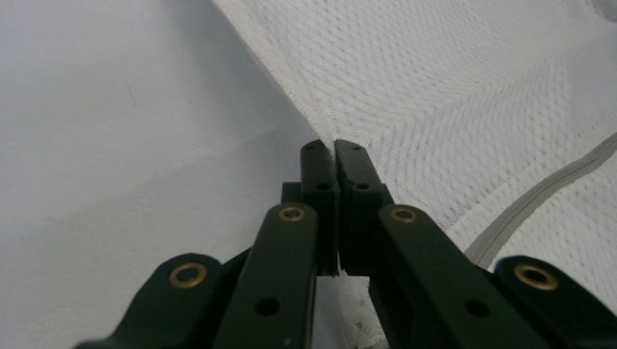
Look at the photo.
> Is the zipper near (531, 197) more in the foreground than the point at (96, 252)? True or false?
False
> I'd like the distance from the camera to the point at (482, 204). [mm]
164
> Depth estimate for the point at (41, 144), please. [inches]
4.0
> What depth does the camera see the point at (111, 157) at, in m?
0.108
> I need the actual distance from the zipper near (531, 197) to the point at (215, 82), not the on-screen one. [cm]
17.9
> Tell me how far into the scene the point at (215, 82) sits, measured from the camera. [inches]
5.2
